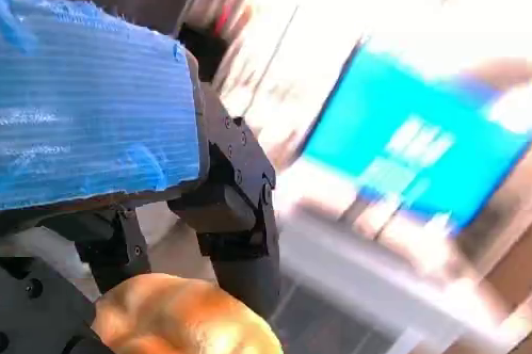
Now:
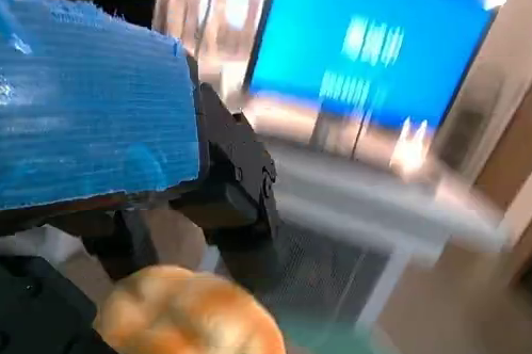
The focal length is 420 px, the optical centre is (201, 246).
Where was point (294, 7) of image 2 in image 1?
[357, 98]
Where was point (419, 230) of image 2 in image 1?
[430, 322]
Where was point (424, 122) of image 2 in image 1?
[453, 221]
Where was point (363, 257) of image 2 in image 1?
[368, 336]
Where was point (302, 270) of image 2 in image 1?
[311, 332]
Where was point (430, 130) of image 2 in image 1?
[457, 226]
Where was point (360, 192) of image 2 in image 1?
[383, 275]
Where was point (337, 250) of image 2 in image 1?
[348, 321]
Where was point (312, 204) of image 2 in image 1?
[336, 275]
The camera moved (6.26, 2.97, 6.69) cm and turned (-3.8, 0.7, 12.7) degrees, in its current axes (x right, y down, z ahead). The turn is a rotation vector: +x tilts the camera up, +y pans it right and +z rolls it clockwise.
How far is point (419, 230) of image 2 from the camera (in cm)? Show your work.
Same point in image 1: (430, 322)
Lens distortion: small
Corrected for the turn = (430, 322) rotated by (3.8, -0.7, -12.7) degrees = (430, 243)
Disparity in y = 243 - 230 = 13 px
Pixels from centre = 243 - 246 = -3 px
Depth = (focal length × move down - pixels from centre × move ahead) / disparity = (420 × 2.97 - (-3) × 6.69) / 13 = (1247.4 - (-20.07)) / 13 = 1267.47 / 13 = 97.5 cm
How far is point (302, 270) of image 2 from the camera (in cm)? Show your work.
Same point in image 1: (311, 332)
Lens distortion: small
Corrected for the turn = (311, 332) rotated by (3.8, -0.7, -12.7) degrees = (318, 278)
Disparity in x = 318 - 302 = 16 px
Pixels from centre = 318 - 201 = 117 px
Depth = (focal length × move right - pixels from centre × move ahead) / disparity = (420 × 6.26 - 117 × 6.69) / 16 = (2629.2 - 782.73) / 16 = 1846.47 / 16 = 115.4 cm
